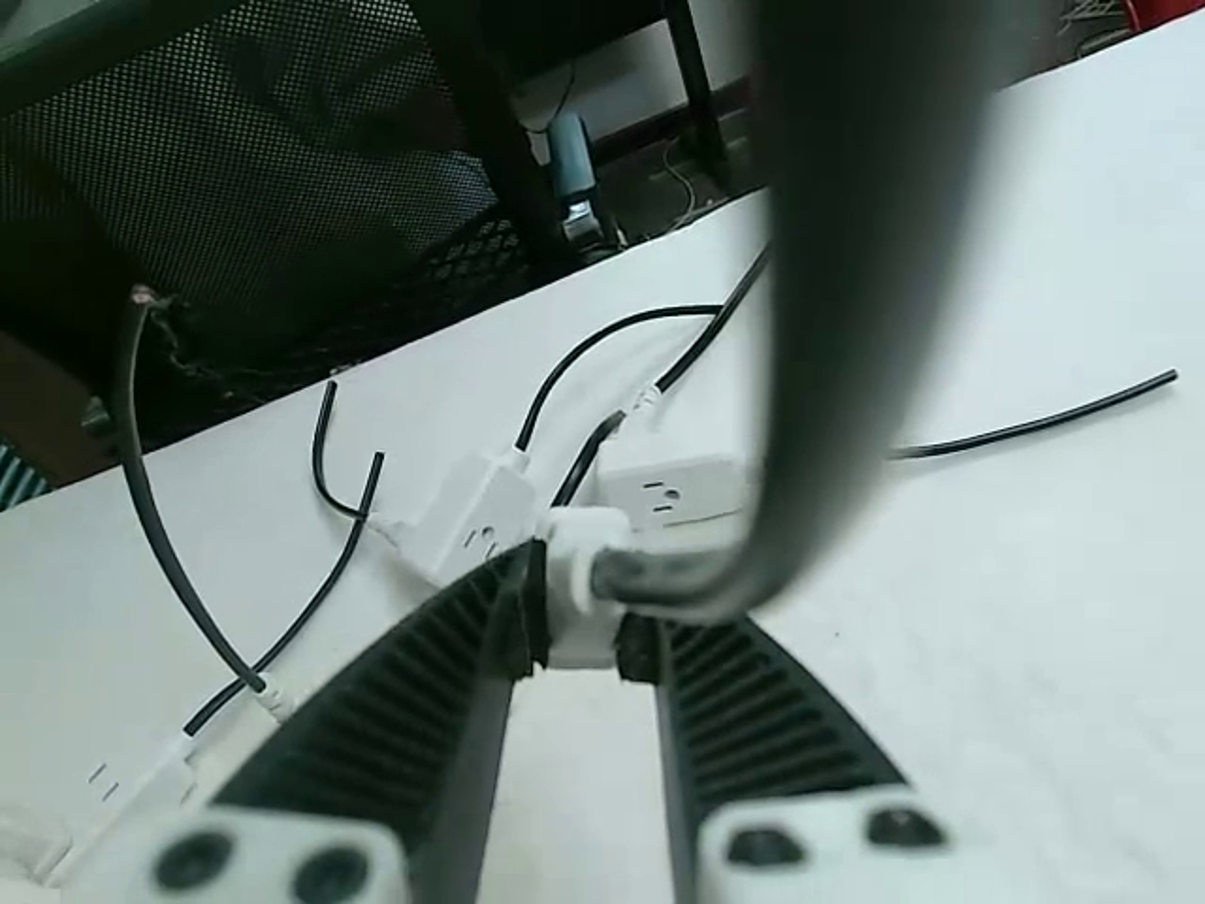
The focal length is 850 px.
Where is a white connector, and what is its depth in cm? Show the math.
Location: (479, 516)
Edge pixels: (403, 558), (526, 478)
Size in pixels = √((526 - 403)² + (558 - 478)²) = 147 px
True size ≈ 5.0 cm
Depth = focal length × true size / size in pixels = 850 × 5.0 / 147 = 28.9 cm
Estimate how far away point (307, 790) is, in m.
0.081
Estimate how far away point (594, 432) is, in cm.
32.1
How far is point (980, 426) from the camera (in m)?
0.287
